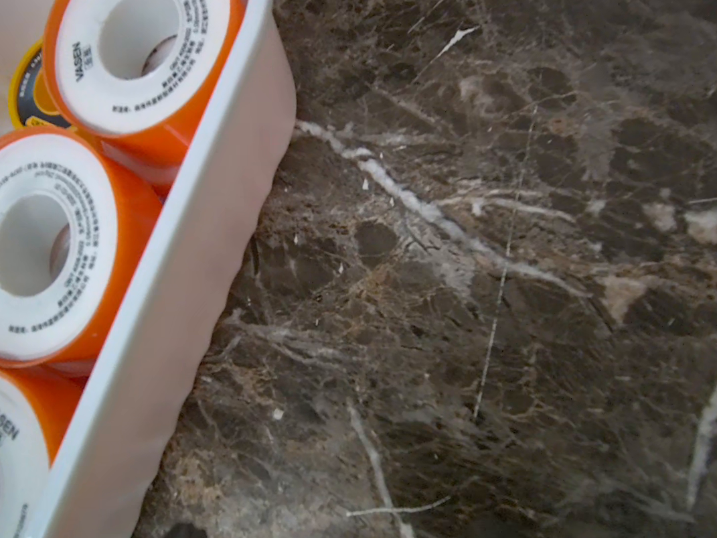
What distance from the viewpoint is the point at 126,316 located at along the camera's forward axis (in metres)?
0.109

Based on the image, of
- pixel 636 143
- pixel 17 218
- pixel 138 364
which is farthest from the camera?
pixel 636 143

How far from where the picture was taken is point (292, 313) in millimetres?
173

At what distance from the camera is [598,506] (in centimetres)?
14.2

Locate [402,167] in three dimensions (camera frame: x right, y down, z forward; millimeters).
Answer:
(17, -37, 179)

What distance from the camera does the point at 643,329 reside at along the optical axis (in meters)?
0.151

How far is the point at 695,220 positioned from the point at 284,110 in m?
0.145

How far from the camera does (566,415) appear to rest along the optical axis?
14.9 centimetres

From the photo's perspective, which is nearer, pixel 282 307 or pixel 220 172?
pixel 220 172

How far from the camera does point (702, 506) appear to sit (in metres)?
0.138

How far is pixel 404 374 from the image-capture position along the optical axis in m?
0.161

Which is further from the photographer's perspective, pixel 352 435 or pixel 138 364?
pixel 352 435

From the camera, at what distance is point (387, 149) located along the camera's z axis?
7.17 inches

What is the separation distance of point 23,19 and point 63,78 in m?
0.082

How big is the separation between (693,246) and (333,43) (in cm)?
15.4

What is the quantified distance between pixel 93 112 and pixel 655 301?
7.68 inches

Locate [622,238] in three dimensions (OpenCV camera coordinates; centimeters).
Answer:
(9.0, -0.9, 15.9)

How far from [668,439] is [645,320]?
0.114ft

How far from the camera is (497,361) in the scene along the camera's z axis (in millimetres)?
156

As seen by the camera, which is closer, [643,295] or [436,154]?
[643,295]

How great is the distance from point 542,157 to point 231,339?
134mm

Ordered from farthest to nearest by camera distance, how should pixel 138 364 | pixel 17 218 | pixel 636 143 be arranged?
1. pixel 636 143
2. pixel 17 218
3. pixel 138 364

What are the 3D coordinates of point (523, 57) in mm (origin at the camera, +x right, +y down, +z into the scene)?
(63, -76, 181)
